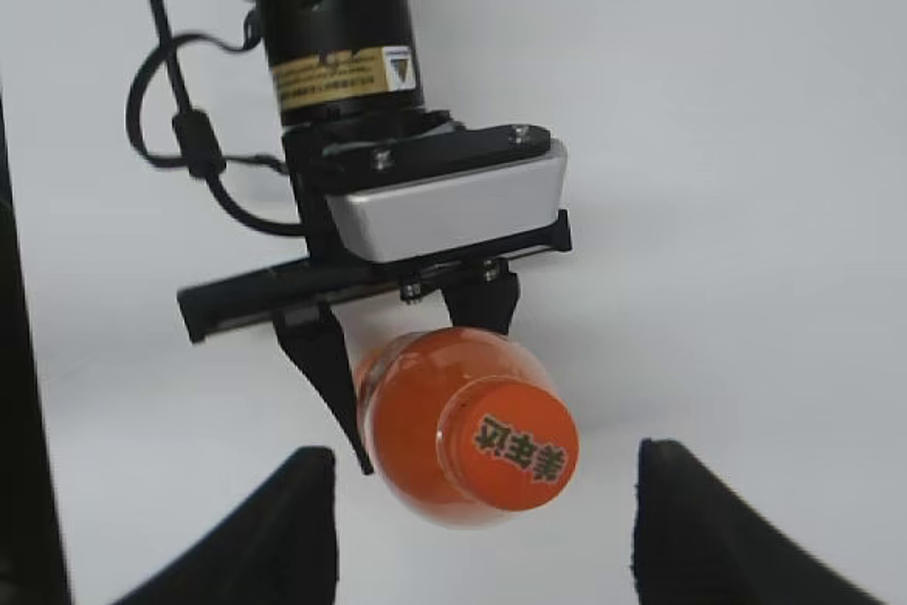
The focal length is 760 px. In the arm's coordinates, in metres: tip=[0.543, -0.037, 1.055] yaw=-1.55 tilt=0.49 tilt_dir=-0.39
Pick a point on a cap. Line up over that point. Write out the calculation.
Cap: pixel (510, 439)
Where the gripper would land: (431, 454)
Offset right in the picture: about 0.016 m
Offset up in the picture: about 0.004 m
Picture right, in the arm's axes = (cos(yaw), sin(yaw)) = (cos(-1.55), sin(-1.55)) = (0.021, -1.000)
Picture up, in the arm's axes = (-sin(yaw), cos(yaw)) = (1.000, 0.021)
Move = offset right * picture right + offset up * picture up = 0.016 * (0.021, -1.000) + 0.004 * (1.000, 0.021) = (0.004, -0.016) m
New position = tip + move = (0.543, -0.037) + (0.004, -0.016) = (0.547, -0.053) m
Length of the move = sqrt(0.004^2 + (-0.016)^2) = 0.016 m
Lined up already (within 0.02 m)? 0.016 < 0.02, so yes
